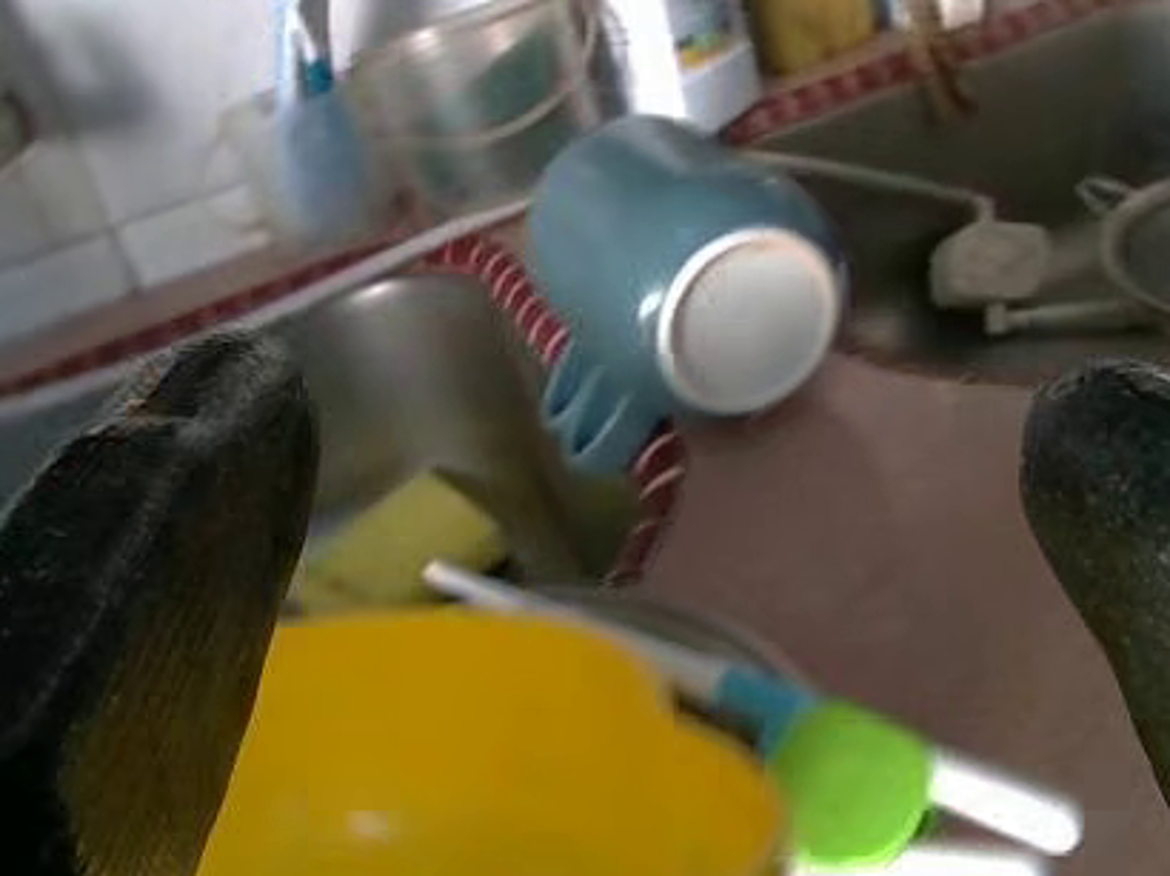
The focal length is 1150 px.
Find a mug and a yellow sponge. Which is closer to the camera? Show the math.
Mug: pixel (686, 266), depth ~ 31.0 cm
Yellow sponge: pixel (369, 566), depth ~ 55.8 cm
Comparison: 31.0 < 55.8
Answer: mug
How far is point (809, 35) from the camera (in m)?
0.659
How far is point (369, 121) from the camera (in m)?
0.551
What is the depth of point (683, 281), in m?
0.310
